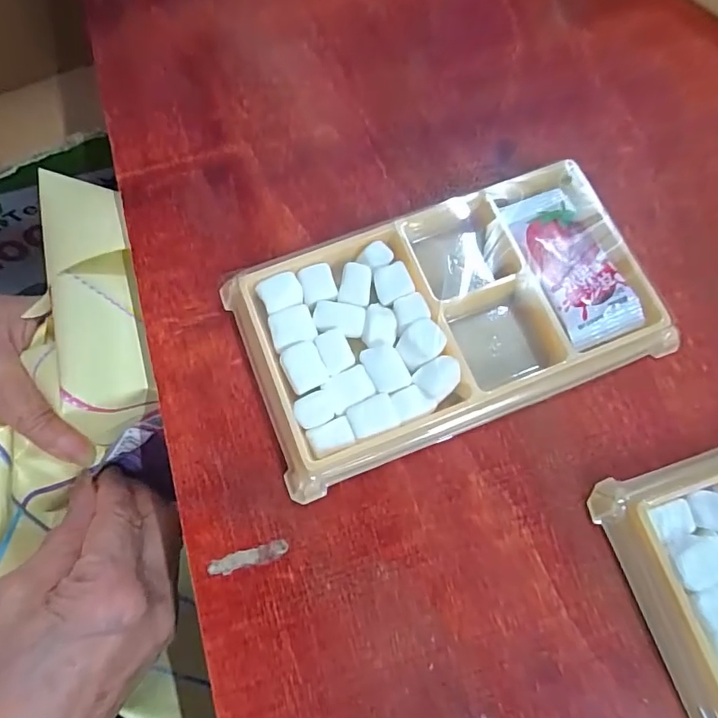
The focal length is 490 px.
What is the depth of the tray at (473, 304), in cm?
16.4
